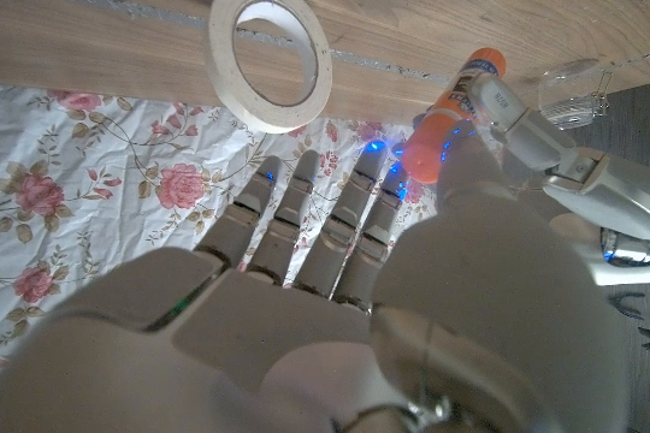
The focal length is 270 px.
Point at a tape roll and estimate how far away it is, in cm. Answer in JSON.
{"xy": [272, 118], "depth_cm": 22.9}
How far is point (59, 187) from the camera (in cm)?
41.7
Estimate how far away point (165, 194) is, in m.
0.487
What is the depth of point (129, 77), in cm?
37.5
